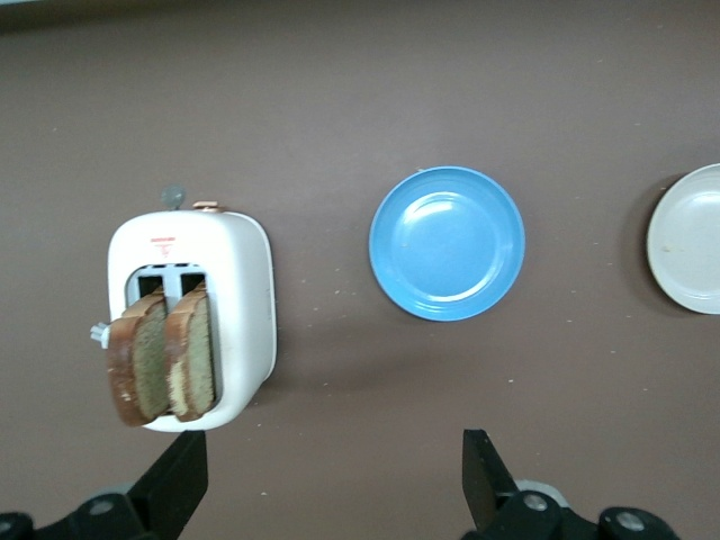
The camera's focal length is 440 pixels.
closer to camera (the spot at pixel [137, 222] vs the spot at pixel [695, 516]): The spot at pixel [137, 222]
sensor-to-spot at pixel [318, 390] distance: 598 mm
the spot at pixel [395, 433] observed depth: 606 mm
the spot at pixel [653, 471] distance from viewpoint: 618 mm
Euclidean distance the spot at pixel [695, 516] to the spot at pixel [395, 433]: 453 mm
lens-to-spot at pixel [636, 56] distance: 563 mm
camera depth of the spot at pixel [439, 406]: 603 mm
